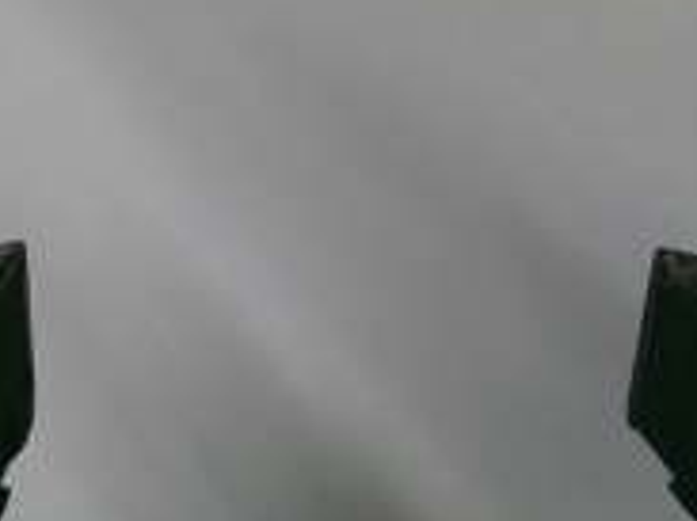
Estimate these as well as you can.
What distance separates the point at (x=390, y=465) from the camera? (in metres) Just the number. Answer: 0.151
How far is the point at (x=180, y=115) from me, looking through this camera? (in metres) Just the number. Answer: 0.186
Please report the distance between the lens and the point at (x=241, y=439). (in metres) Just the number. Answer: 0.153
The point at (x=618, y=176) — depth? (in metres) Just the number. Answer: 0.175
